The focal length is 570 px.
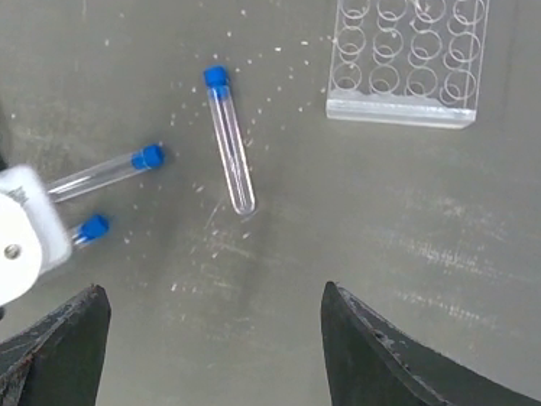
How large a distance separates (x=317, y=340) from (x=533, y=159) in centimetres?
15.8

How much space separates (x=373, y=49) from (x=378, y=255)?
0.118 meters

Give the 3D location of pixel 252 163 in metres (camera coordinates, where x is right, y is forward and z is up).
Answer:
(-0.011, 0.341, 0.023)

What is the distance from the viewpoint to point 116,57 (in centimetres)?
35.0

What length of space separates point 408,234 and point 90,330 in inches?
9.43

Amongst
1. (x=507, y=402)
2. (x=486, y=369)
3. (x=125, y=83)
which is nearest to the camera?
(x=507, y=402)

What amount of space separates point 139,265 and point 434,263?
17.7cm

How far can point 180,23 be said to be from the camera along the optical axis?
0.345m

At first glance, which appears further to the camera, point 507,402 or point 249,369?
point 249,369

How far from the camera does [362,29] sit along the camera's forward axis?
333 mm

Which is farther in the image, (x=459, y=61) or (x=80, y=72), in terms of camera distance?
(x=80, y=72)

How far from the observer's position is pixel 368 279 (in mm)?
335

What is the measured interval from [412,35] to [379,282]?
0.143 m

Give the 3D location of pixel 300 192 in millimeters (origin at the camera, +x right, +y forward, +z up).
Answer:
(17, 339, 6)

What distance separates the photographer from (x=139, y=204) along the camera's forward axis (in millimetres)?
349

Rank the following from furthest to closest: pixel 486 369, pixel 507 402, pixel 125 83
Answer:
pixel 125 83 → pixel 486 369 → pixel 507 402

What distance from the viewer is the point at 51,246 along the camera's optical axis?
199mm

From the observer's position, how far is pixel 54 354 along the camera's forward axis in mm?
97

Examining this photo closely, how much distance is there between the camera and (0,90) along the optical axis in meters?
0.359

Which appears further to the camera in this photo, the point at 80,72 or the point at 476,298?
the point at 80,72

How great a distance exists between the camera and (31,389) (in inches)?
3.34

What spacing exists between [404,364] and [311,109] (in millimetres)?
257

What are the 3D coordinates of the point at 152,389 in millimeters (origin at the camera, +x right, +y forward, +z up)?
(-75, 350, -118)
